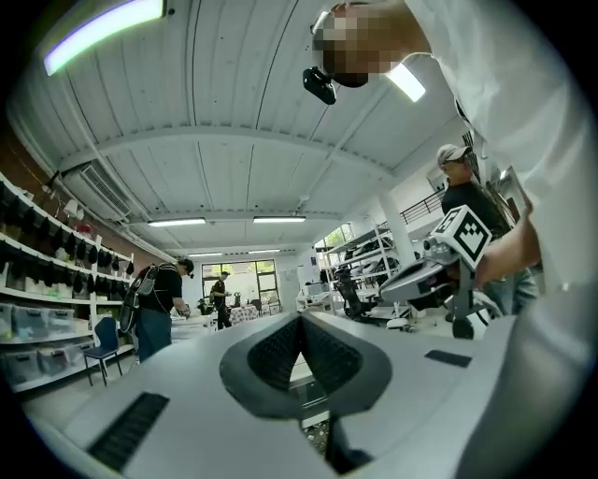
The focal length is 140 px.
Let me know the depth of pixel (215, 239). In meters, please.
I'd estimate 4.495 meters.
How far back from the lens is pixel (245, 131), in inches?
Approximately 55.6 inches.
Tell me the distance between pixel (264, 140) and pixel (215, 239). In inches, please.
Just about 159.4 inches.
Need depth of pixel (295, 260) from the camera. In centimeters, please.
Roughly 556.5 centimeters from the viewpoint.
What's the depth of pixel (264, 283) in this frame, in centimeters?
The camera is 528.3 centimeters from pixel (264, 283).
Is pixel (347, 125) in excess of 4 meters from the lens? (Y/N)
N
